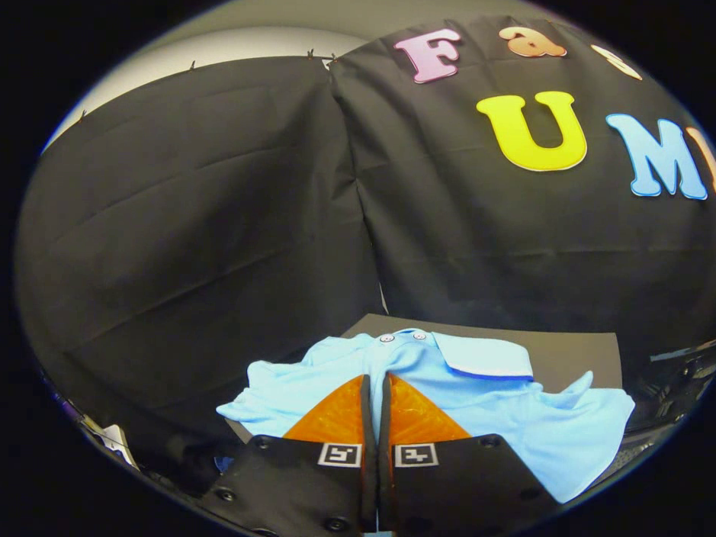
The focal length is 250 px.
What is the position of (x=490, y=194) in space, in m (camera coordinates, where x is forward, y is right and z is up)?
(0.630, 0.383, 0.257)

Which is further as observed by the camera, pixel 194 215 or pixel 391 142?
pixel 391 142

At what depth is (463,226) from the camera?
2.339 ft

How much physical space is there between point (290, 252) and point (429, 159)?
531mm

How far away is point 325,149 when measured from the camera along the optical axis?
72.3 cm

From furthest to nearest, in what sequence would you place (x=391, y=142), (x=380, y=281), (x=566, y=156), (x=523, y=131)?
(x=380, y=281) → (x=391, y=142) → (x=523, y=131) → (x=566, y=156)

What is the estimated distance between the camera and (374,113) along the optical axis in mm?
705

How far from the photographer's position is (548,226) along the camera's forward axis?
1.806 ft

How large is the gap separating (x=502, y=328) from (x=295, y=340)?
27.00 inches

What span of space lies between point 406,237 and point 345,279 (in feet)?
0.827

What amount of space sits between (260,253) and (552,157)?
881 mm

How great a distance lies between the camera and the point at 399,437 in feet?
0.232

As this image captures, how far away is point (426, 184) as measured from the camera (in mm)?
719

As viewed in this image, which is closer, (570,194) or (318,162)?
(570,194)

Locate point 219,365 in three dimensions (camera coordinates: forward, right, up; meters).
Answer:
(0.588, -0.405, -0.311)

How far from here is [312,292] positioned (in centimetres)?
72.7

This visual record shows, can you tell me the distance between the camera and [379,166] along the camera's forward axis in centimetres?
75.8
